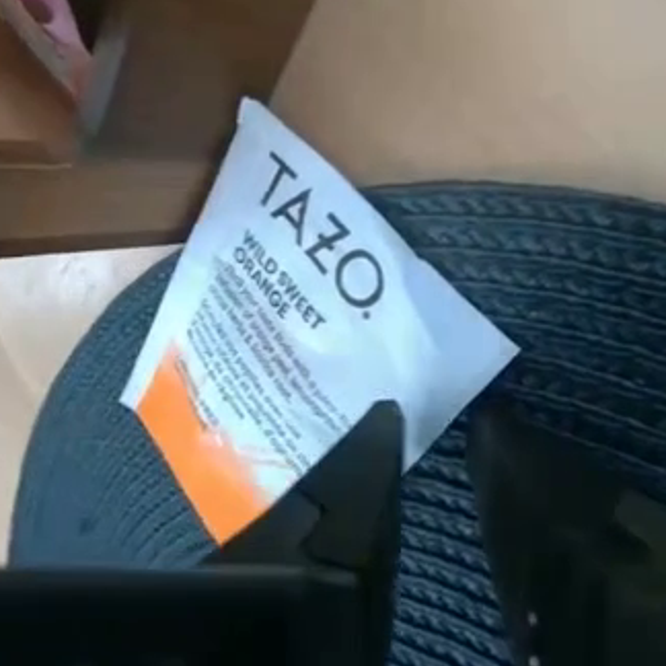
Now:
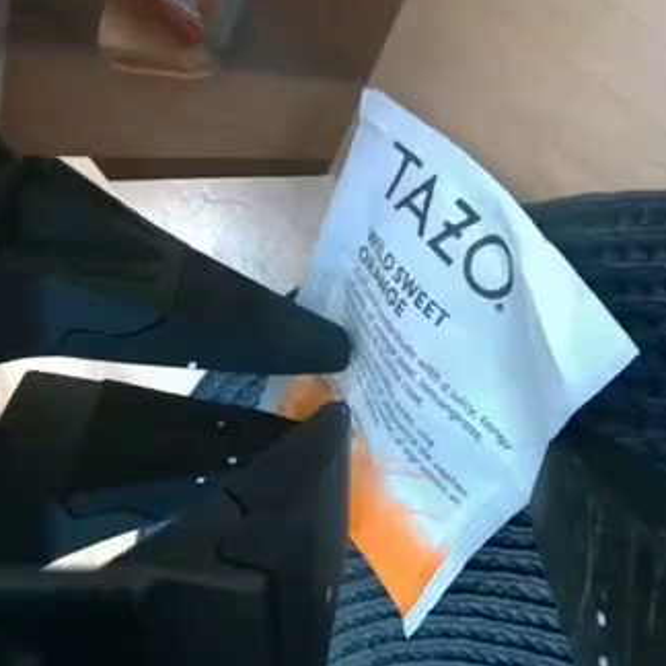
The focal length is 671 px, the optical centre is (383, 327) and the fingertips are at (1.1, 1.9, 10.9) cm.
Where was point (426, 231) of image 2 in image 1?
[303, 240]
